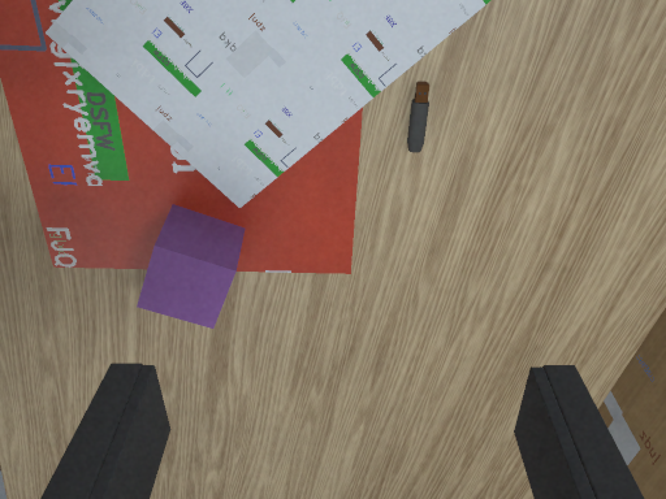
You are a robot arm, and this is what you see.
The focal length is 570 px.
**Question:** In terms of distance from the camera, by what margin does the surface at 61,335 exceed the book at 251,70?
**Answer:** 5.4 inches

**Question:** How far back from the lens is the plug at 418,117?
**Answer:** 14.9 inches

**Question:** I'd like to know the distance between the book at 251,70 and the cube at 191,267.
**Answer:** 5.3 inches

